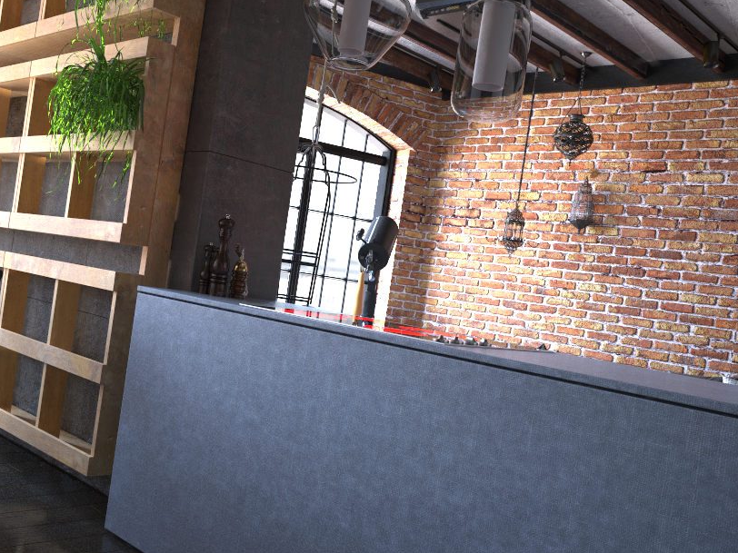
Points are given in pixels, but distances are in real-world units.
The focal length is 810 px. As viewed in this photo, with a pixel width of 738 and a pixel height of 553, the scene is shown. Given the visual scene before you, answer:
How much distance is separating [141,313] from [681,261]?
12.7 ft

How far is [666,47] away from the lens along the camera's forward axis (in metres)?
5.27

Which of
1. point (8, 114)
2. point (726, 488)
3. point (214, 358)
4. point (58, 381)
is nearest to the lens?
point (726, 488)

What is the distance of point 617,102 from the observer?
18.9ft

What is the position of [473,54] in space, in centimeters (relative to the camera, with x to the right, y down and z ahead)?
(28, -60, 221)

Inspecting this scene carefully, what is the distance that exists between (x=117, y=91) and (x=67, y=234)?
60 centimetres

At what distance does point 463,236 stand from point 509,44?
171 inches

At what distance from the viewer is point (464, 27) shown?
2.25 metres

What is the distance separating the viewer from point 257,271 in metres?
3.04

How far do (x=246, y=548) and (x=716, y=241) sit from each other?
4059 mm

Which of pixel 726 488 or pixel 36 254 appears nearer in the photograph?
pixel 726 488

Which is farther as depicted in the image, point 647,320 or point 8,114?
point 647,320

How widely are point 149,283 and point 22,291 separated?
93cm

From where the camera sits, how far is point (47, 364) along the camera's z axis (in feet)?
10.1

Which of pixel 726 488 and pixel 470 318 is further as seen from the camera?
pixel 470 318

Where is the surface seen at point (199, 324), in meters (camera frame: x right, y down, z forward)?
(-0.51, 0.15, 2.42)

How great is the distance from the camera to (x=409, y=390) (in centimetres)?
186

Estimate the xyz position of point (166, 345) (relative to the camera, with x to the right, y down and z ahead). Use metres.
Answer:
(-0.64, 0.22, 2.53)

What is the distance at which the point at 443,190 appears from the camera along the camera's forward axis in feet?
22.0

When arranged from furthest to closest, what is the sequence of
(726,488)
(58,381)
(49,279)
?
(49,279) > (58,381) > (726,488)

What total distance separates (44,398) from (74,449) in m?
0.36

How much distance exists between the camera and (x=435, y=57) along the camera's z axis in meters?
6.14

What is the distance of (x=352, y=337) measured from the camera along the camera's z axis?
6.57 feet
